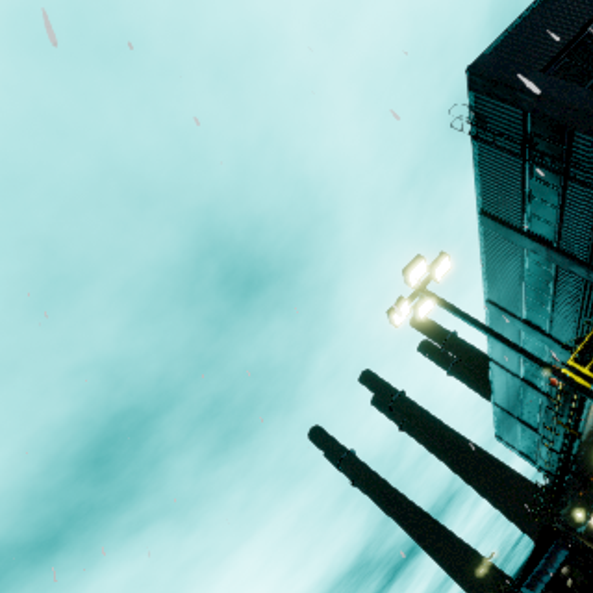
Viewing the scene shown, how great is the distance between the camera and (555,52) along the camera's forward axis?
20.7m

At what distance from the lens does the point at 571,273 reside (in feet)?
84.8

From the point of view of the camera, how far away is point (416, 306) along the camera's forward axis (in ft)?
54.4

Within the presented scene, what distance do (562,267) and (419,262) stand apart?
45.2ft

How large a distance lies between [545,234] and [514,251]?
276cm

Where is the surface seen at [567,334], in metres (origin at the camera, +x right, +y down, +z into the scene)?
(14.80, 2.04, 30.01)

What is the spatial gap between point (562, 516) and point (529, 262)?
1209cm

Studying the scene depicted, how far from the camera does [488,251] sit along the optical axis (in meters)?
30.0

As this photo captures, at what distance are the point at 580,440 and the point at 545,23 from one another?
1521cm

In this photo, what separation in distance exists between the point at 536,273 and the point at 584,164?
874 centimetres

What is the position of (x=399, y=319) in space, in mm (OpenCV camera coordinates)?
(3058, 661, 16051)

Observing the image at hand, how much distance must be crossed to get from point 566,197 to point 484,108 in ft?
15.5

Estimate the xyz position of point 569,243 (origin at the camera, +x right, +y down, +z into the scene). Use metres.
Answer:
(12.04, -2.24, 24.41)

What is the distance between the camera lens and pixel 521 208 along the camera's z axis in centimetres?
2522

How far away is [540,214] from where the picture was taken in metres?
24.7

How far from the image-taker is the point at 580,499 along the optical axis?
22.1 m

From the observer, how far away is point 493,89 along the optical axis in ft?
69.1

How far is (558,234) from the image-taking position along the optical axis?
2454 centimetres
